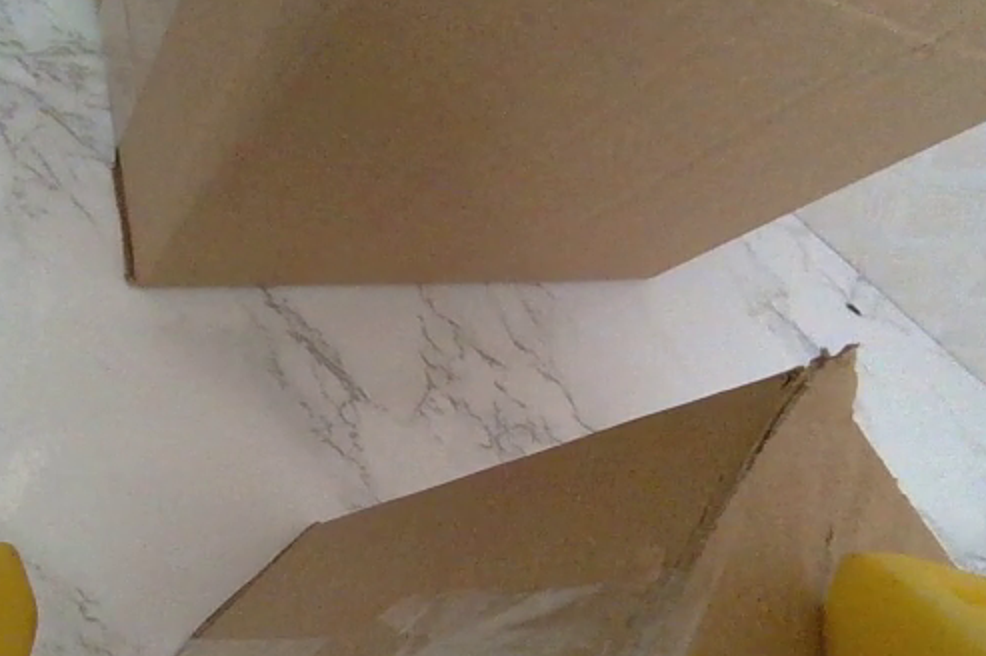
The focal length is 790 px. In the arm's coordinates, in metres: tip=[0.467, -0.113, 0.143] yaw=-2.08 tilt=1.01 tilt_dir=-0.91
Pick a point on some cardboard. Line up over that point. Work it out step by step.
Cardboard: pixel (391, 75)
Going straight down, the gripper lands at: (149, 623)
Offset right in the image: about 0.003 m
Offset up in the image: about 0.092 m
Image right, in the arm's axes = (cos(yaw), sin(yaw)) = (cos(-2.08), sin(-2.08)) = (-0.487, -0.873)
Image up, in the arm's axes = (-sin(yaw), cos(yaw)) = (0.873, -0.487)
Move = offset right * image right + offset up * image up = 0.003 * (-0.487, -0.873) + 0.092 * (0.873, -0.487) = (0.079, -0.047) m
New position = tip + move = (0.467, -0.113) + (0.079, -0.047) = (0.546, -0.160) m
Length of the move = sqrt(0.079^2 + (-0.047)^2) = 0.092 m
Lined up to begin with (within 0.02 m)? 0.092 >= 0.02, so no
